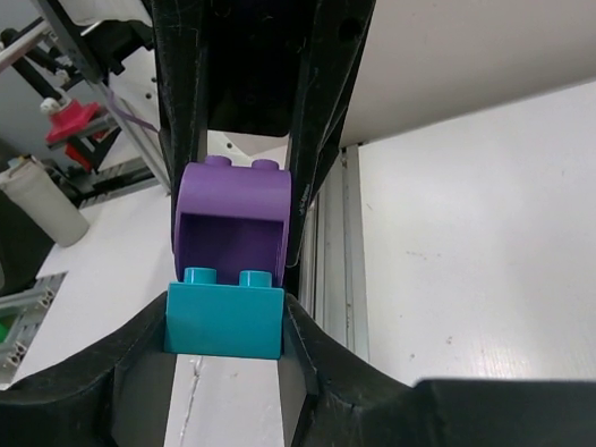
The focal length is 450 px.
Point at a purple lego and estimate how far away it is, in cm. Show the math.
Pixel: (232, 208)
Endpoints: (175, 216), (288, 225)
Size in pixels = √((288 − 175)² + (225 − 216)²) = 113 px
True size ≈ 3.3 cm
Distance = focal length × true size ÷ size in pixels = 450 × 3.3 ÷ 113 = 13.1 cm
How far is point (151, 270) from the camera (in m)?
0.760
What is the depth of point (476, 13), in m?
0.638
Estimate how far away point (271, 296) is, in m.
0.120
